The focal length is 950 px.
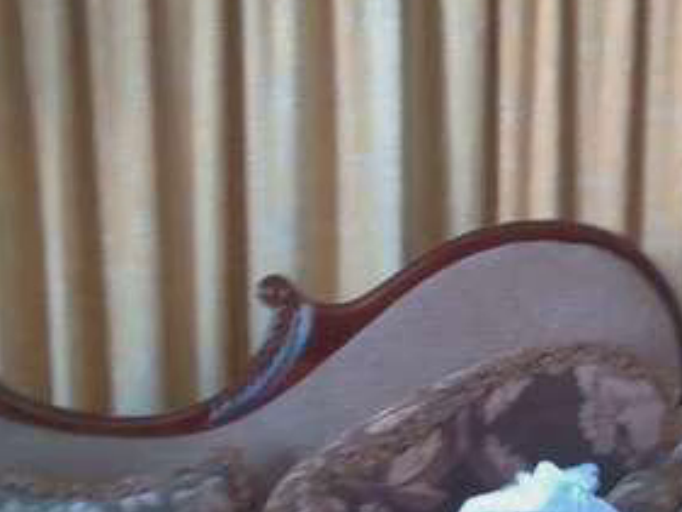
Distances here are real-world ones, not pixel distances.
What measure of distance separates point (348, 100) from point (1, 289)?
918 mm

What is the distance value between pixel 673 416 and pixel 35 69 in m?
1.628

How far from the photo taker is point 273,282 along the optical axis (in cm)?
184.0

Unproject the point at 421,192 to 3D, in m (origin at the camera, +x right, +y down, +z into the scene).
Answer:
(0.198, -0.150, 2.337)

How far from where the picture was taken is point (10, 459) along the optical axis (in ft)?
5.626

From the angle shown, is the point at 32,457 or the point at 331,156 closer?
the point at 32,457

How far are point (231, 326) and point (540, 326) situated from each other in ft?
2.917

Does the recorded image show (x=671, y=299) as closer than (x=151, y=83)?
Yes

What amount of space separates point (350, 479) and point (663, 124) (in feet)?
4.414

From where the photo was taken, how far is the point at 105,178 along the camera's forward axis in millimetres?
2355

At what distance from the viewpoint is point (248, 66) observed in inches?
92.14

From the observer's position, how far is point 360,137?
7.577 feet

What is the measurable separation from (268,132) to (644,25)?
0.960 m

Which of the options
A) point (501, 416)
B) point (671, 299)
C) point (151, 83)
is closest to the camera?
point (501, 416)

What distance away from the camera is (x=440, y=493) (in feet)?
4.938

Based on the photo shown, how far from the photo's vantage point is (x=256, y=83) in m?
2.336

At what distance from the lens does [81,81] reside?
7.709ft

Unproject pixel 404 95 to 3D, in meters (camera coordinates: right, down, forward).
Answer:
(0.154, -0.369, 2.290)

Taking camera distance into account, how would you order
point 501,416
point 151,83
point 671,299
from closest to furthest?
point 501,416 < point 671,299 < point 151,83

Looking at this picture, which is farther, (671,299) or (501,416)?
(671,299)

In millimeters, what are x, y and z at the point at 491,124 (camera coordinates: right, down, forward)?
(374, -320, 2375)

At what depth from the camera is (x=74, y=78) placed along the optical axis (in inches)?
92.45
